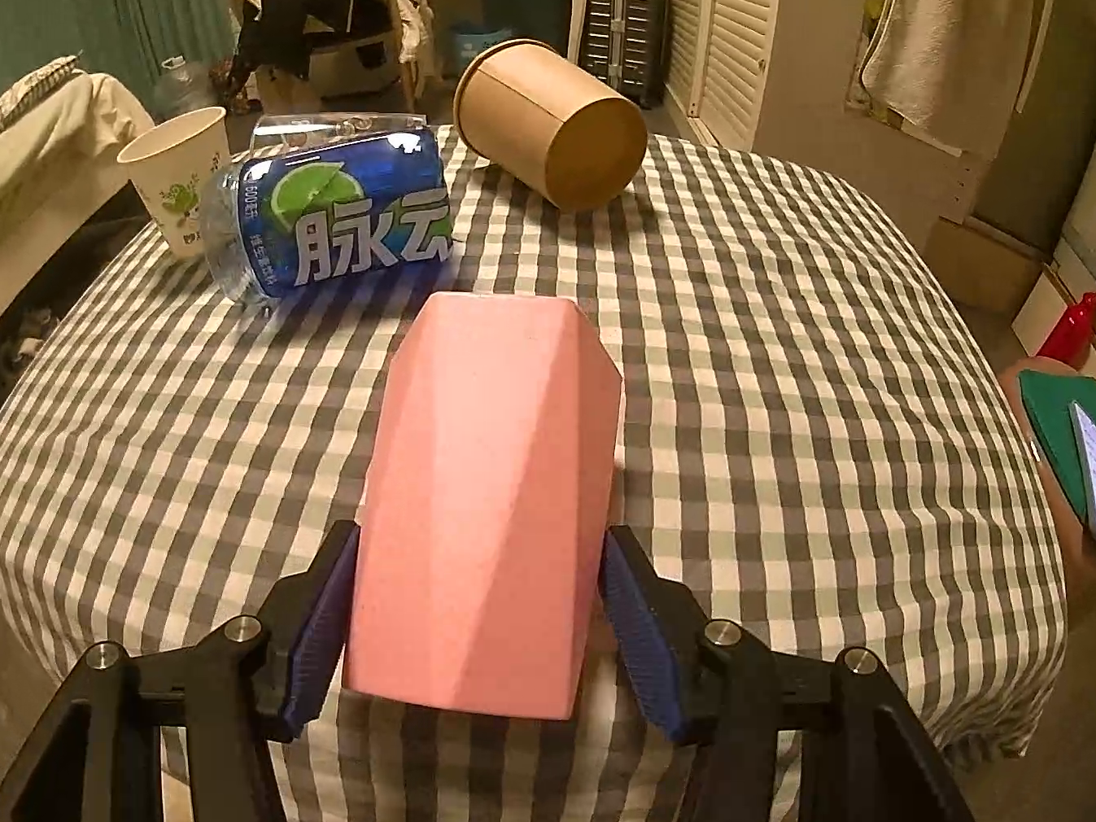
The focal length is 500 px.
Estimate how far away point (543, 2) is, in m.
1.703
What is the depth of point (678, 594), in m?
0.084
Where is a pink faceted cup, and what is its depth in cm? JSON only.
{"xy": [492, 500], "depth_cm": 9.6}
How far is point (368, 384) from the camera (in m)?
0.187
